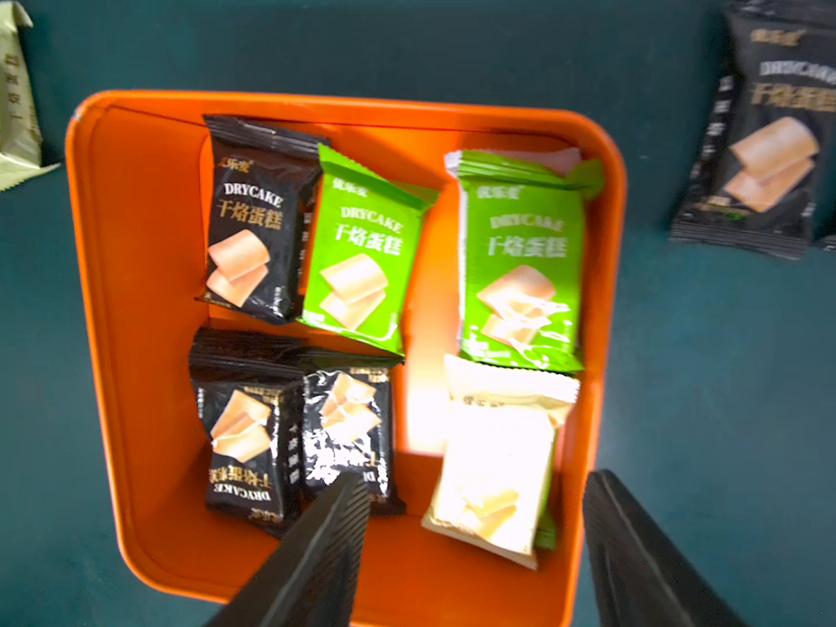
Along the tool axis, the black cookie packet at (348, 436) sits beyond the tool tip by 7.4 centimetres.
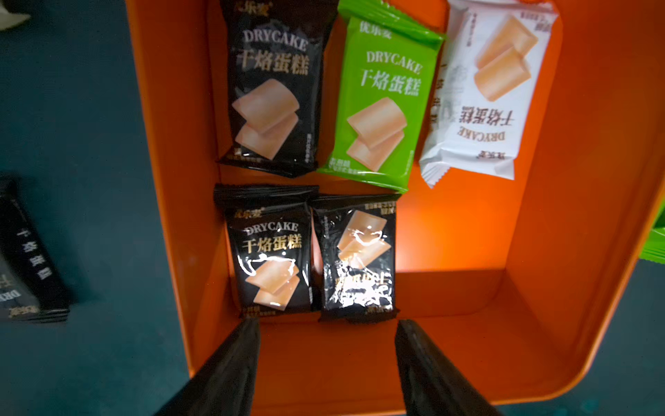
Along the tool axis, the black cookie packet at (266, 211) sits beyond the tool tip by 4.3 centimetres.
